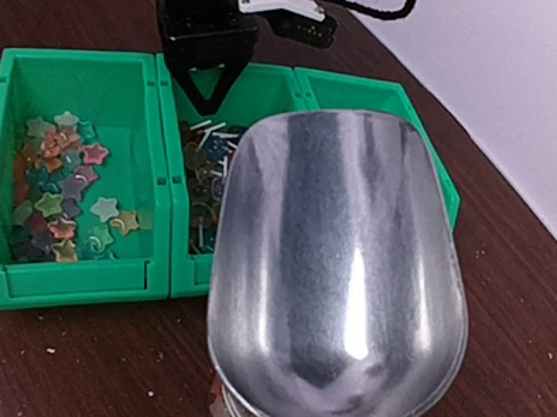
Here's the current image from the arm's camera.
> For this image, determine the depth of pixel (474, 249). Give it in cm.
~48.1 cm
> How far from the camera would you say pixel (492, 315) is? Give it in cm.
~43.7 cm
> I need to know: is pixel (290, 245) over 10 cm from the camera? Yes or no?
Yes
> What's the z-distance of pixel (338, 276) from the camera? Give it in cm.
~12.2 cm
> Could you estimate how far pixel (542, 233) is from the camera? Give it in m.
~0.544 m
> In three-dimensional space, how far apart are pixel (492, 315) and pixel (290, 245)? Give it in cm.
~38.6 cm
